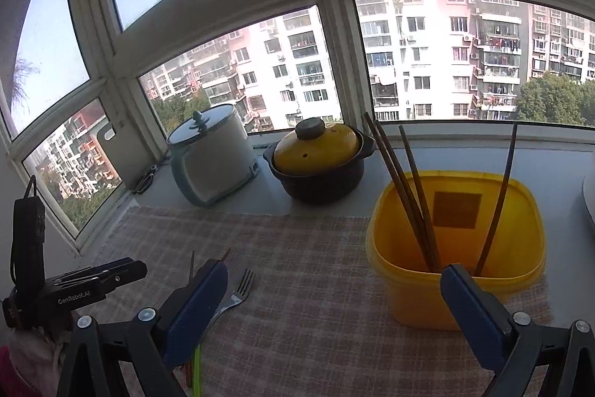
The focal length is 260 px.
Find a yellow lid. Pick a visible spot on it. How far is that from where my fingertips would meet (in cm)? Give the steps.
Where the fingertips would meet: pixel (334, 257), depth ≈ 12.9 cm
Yellow lid: pixel (314, 147), depth ≈ 39.6 cm
Ahead = object depth - fingertip depth = 39.6 - 12.9 = 26.7 cm
Right of the fingertips ≈ -2.9 cm
Down from the fingertips ≈ -9.7 cm
Distance = sqrt(ahead^2 + right^2 + down^2) = sqrt(26.7^2 + (-2.9)^2 + (-9.7)^2) = 28.6 cm
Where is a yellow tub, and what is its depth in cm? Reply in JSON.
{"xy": [517, 258], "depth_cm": 18.5}
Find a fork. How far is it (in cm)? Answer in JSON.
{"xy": [240, 294], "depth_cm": 32.5}
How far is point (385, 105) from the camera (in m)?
0.536
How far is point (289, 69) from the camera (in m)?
0.526
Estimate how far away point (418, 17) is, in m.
0.391
